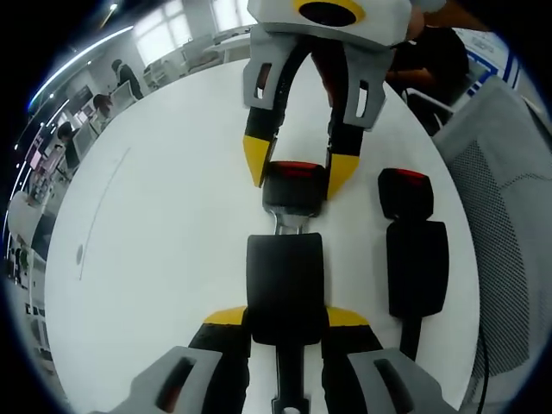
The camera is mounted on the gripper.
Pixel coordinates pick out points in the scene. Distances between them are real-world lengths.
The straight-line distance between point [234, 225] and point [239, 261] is 0.034 m.
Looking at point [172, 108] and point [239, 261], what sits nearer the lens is point [239, 261].
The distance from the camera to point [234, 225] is 0.159 m.
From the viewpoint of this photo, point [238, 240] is 0.153 m away.
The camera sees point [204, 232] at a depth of 0.159 m.
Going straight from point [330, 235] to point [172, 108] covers 0.433 m.
